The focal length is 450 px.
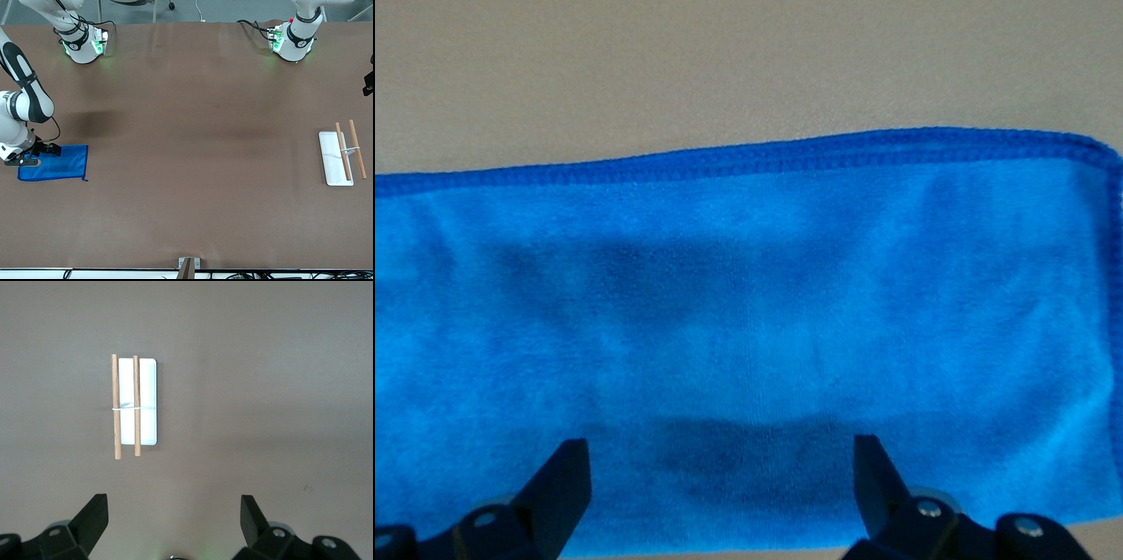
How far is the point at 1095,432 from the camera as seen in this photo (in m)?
0.16

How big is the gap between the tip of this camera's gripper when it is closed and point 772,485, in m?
0.03

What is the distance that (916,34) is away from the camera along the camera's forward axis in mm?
157

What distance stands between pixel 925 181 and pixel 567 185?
12.7cm

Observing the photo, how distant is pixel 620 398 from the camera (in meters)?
0.17

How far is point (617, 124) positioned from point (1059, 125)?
0.518ft

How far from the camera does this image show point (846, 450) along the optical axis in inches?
6.58

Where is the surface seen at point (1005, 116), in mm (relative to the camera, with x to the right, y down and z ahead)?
(90, -59, 160)

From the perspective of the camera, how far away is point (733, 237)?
0.534ft

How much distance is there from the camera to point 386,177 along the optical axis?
0.16 meters

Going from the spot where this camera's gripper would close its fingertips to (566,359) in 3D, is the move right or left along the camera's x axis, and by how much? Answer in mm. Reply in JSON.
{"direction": "left", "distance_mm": 58}

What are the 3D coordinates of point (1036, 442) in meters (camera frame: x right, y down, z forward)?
(0.103, 0.058, 0.162)

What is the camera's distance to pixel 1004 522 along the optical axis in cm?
9.8

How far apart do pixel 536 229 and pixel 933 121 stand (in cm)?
14.8

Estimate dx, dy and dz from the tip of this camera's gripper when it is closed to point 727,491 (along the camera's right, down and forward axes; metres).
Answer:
(0.002, 0.019, 0.005)

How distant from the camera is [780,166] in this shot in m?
0.16

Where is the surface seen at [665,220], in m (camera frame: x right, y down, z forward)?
(-0.031, -0.022, 0.163)

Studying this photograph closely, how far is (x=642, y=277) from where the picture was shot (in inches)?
6.50

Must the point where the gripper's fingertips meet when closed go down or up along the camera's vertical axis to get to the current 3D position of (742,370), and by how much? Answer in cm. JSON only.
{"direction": "up", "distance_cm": 2.7}

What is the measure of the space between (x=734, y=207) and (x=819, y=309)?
0.156ft

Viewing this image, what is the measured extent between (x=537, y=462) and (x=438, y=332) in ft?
0.20

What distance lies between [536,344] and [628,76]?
4.07 inches
